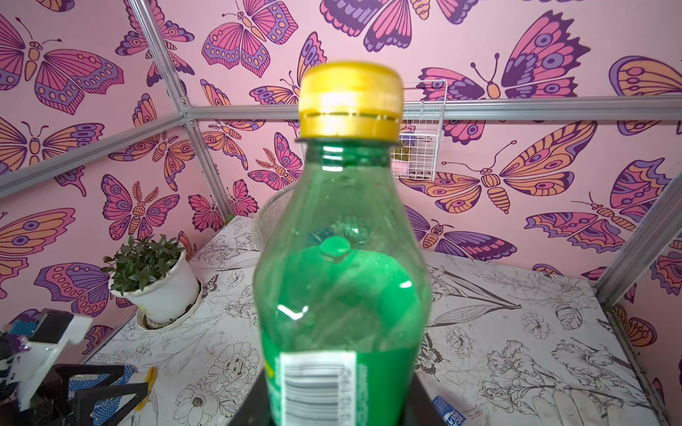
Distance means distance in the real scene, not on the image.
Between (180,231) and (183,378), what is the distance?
465 millimetres

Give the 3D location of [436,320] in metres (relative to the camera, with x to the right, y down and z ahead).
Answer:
(0.236, 0.241, 0.558)

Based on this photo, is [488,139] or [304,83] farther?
[488,139]

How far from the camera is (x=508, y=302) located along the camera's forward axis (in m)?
0.571

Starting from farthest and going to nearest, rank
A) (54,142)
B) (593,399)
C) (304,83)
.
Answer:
(54,142) > (593,399) > (304,83)

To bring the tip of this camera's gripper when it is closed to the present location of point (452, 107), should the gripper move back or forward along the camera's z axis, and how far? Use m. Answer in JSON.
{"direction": "forward", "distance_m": 0.387}

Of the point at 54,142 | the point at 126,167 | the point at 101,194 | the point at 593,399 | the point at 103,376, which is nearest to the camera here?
the point at 103,376

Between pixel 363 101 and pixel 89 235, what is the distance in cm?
84.1

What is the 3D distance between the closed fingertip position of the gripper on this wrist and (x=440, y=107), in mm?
512

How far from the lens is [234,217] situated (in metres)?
0.956

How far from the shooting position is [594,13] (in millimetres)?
367

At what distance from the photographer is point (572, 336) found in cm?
49.8

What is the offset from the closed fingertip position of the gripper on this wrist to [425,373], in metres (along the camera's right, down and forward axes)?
(0.181, 0.256, 0.383)

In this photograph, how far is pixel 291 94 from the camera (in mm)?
628

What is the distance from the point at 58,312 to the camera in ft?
0.951

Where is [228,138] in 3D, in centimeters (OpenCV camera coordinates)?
(-35.3, -21.6, 79.7)

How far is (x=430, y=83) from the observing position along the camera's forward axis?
50.1cm

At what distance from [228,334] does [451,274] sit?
0.589m

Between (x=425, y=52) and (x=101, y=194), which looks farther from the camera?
(x=101, y=194)

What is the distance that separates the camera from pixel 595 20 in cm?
37.0

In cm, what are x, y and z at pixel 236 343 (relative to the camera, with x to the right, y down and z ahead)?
(-23.4, 29.7, 56.9)

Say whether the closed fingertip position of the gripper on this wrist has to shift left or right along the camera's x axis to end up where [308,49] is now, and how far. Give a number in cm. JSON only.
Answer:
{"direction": "left", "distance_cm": 6.1}

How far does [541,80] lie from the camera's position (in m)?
0.433

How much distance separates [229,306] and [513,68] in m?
0.808

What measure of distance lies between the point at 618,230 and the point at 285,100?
812mm

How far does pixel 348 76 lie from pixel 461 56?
0.519 m
